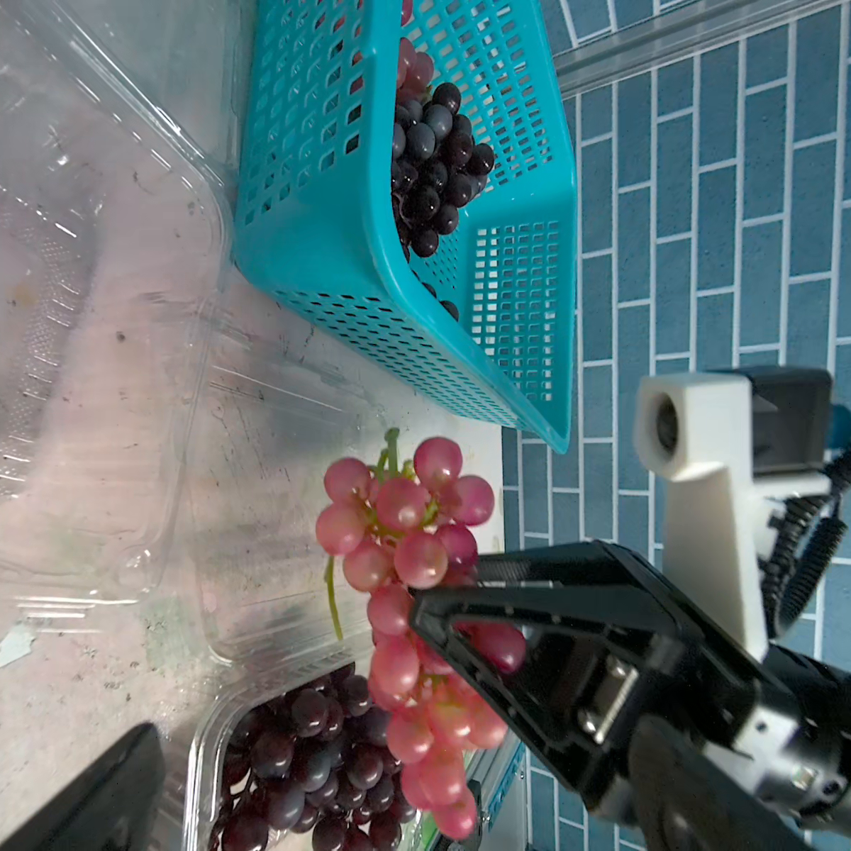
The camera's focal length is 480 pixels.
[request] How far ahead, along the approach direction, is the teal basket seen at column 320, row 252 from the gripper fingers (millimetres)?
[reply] 134 mm.
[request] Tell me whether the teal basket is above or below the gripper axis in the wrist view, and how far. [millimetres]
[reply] Up: 70 mm.
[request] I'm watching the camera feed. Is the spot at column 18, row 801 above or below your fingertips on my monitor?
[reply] Below.
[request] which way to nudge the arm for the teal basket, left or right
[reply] Left.
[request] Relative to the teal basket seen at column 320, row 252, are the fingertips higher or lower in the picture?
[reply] Lower.
